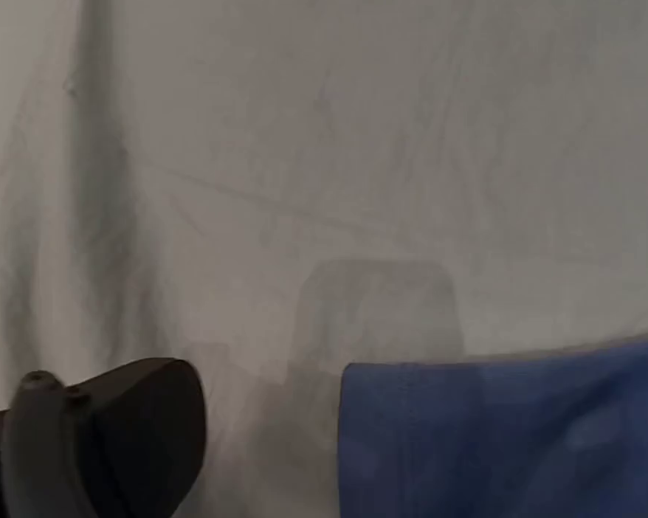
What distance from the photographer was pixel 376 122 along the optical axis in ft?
0.518

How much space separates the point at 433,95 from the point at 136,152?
0.132m

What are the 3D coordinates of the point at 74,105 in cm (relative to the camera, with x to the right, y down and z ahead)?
(-14.3, -7.3, 20.2)

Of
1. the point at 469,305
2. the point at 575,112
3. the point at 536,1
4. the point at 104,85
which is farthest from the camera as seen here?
the point at 104,85

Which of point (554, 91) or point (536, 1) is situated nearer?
point (554, 91)

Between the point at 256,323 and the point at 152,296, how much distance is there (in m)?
0.041

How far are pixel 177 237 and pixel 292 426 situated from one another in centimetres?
7.7

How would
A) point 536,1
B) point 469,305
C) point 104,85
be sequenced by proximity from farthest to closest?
point 104,85
point 536,1
point 469,305

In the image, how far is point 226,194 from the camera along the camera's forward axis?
15.6 cm

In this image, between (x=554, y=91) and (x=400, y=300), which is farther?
(x=554, y=91)

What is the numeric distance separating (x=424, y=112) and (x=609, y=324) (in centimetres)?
10.5

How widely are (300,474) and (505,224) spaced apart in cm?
10.0

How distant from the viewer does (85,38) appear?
0.237 metres

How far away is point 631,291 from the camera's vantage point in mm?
109

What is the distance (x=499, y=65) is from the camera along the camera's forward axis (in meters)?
0.160

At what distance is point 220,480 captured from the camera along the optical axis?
0.113 meters

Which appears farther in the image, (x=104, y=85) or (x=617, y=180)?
(x=104, y=85)

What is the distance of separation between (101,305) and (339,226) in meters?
0.093

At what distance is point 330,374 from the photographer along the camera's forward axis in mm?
121

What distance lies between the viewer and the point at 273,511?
0.107 m

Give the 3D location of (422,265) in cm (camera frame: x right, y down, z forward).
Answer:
(3.0, 0.2, 12.9)

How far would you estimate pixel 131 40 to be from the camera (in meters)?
0.222

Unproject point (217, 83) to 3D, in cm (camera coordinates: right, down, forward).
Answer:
(-5.4, -7.9, 18.6)
